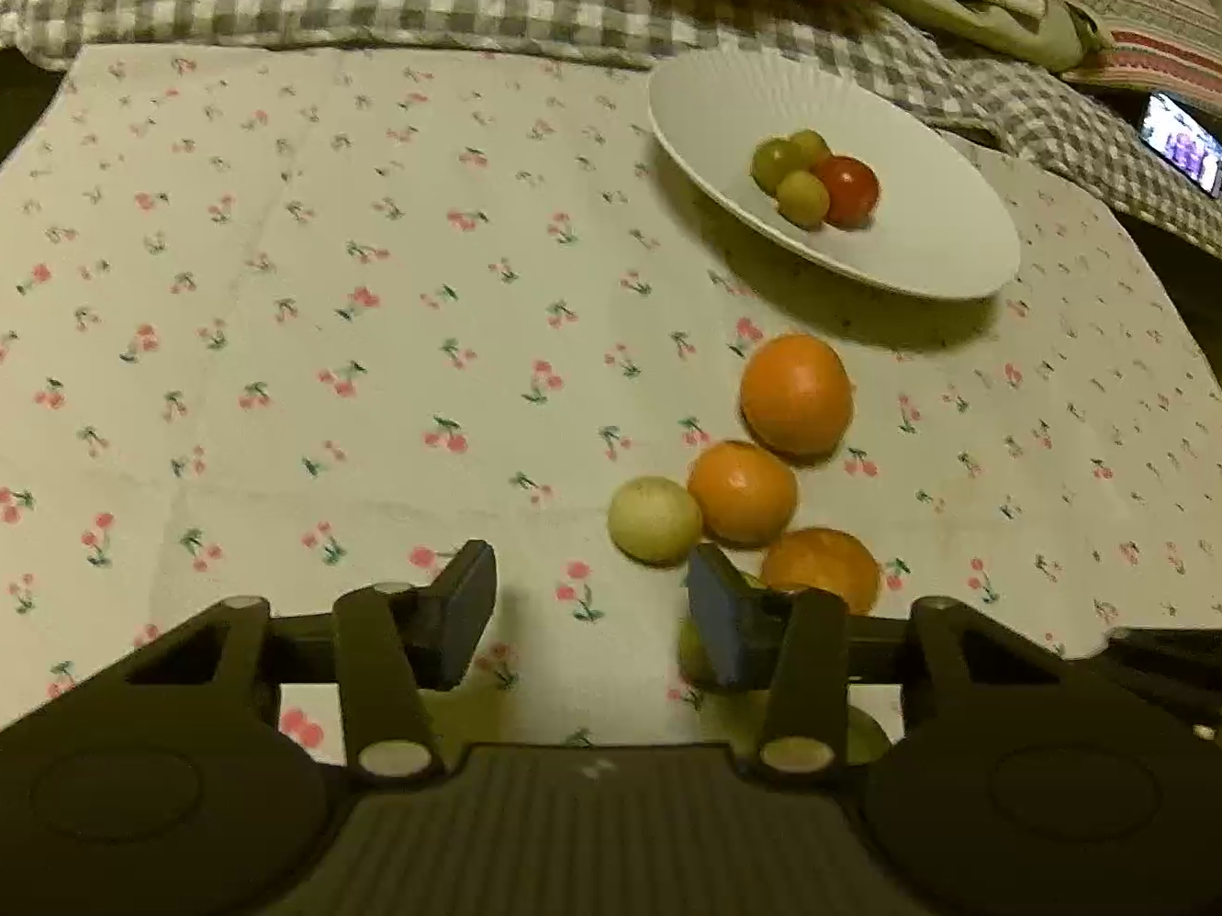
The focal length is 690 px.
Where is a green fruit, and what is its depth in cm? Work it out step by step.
Pixel: (800, 192)
Edges: (781, 182), (825, 217)
Size in pixels = √((825 − 781)² + (217 − 182)²) = 56 px
Real size ≈ 2.7 cm
Distance from the camera = focal length × real size ÷ size in pixels = 690 × 2.7 ÷ 56 = 33.3 cm
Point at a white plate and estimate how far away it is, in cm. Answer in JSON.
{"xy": [943, 237], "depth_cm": 32.9}
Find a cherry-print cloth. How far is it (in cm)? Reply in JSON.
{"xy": [285, 329], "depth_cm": 23.1}
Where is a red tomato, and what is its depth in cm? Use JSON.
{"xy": [851, 184], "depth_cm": 31.9}
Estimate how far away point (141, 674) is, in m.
0.068
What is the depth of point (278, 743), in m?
0.058
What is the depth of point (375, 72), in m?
0.351
